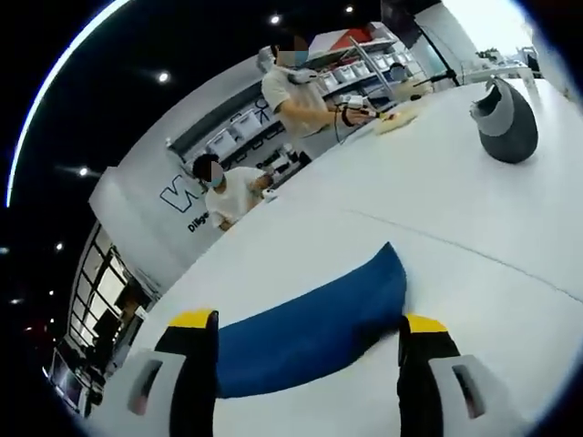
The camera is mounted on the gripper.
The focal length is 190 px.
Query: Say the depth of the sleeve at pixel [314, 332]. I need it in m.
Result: Maybe 0.153 m.
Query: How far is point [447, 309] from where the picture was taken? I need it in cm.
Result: Close to 9.6 cm.
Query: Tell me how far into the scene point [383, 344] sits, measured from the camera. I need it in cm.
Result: That's 11.0 cm.
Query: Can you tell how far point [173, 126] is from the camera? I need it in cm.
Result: It's 203.1 cm away.
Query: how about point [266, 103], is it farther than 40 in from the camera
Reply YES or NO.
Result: YES
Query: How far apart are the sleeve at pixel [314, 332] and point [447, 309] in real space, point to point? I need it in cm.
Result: They're about 11.2 cm apart.
